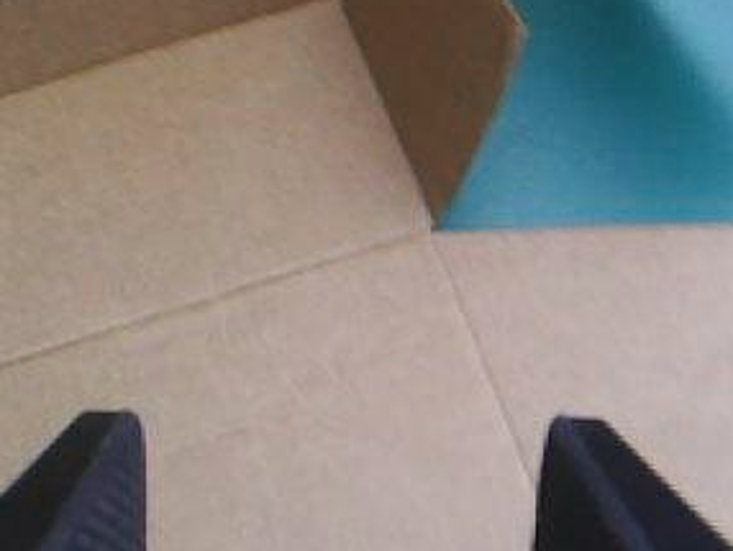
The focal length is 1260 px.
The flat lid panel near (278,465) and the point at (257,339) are 4.0 cm apart.
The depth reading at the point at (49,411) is 38.5 cm.
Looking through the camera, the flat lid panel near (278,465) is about 37.3 cm away.
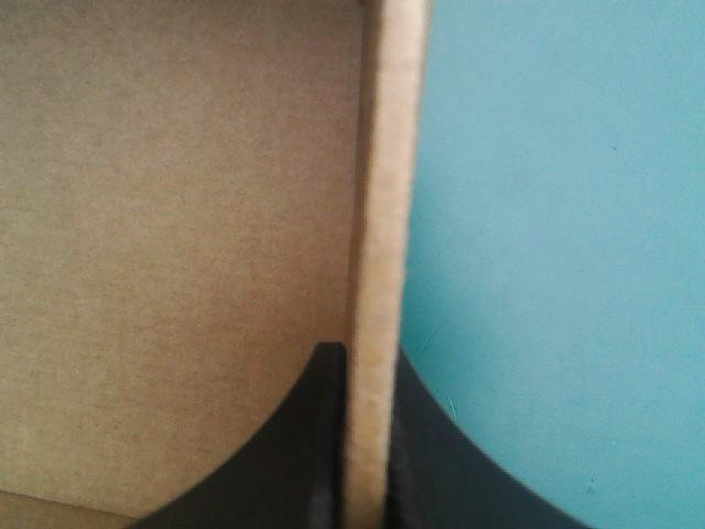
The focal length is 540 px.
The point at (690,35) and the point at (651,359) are 17.2 cm apart.
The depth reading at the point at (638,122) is 29.0 cm.
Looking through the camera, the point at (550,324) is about 28.3 cm away.
